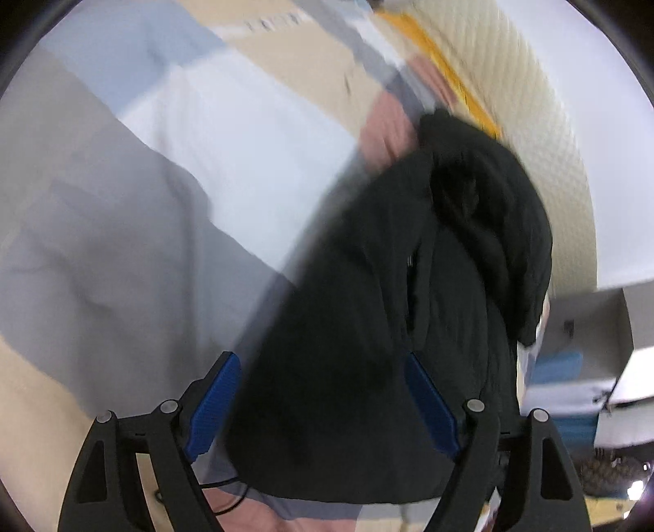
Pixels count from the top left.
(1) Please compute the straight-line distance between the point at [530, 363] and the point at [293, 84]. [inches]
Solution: The distance is about 55.1 inches.
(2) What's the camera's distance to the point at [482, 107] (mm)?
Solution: Roughly 668 millimetres.
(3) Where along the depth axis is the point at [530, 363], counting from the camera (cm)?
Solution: Maybe 89.1 centimetres.
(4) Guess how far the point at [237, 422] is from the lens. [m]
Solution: Somewhere near 0.119 metres.
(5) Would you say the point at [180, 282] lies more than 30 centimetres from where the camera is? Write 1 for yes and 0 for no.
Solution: 0
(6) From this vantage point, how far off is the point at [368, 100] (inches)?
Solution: I'd say 11.3 inches.
